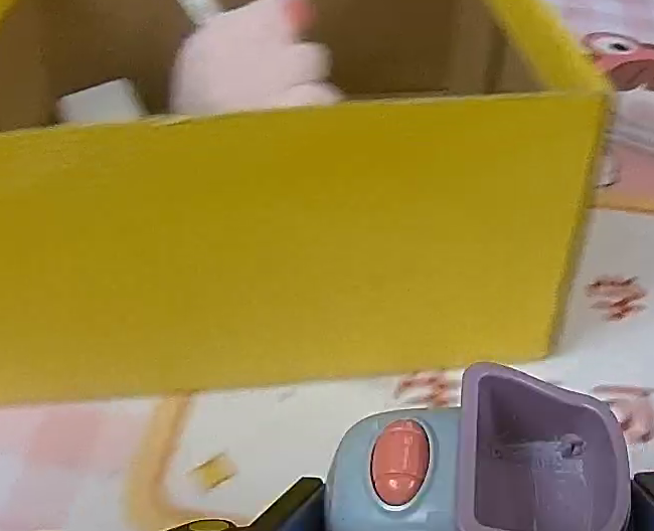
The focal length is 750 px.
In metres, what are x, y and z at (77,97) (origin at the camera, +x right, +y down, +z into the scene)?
(-0.144, -0.095, 0.405)

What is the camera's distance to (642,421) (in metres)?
0.265

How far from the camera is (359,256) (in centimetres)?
24.5

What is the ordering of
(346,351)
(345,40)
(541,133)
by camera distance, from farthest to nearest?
1. (345,40)
2. (346,351)
3. (541,133)

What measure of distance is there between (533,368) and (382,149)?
0.123 metres

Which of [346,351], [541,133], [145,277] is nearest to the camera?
[541,133]

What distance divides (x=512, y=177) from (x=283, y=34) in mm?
169

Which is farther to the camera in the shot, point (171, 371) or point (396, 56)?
point (396, 56)

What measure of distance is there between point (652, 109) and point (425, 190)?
28.7 centimetres

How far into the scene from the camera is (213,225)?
0.232 metres

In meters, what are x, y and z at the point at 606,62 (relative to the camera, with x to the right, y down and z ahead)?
(0.191, -0.145, 0.487)

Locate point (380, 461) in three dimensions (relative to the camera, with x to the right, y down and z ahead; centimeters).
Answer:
(0.9, 3.3, 12.5)

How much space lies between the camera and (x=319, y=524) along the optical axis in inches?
4.97

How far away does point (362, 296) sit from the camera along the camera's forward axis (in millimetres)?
257

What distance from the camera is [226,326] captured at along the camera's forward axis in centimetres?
26.4

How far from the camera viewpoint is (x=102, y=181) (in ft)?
0.715

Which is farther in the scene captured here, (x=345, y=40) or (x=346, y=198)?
(x=345, y=40)

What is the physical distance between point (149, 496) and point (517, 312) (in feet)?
0.493

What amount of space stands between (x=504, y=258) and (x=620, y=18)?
0.401m

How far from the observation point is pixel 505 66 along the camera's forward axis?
12.09 inches

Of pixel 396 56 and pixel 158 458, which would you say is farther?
pixel 396 56

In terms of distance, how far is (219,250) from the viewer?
0.785ft

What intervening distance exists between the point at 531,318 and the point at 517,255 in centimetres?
3.3
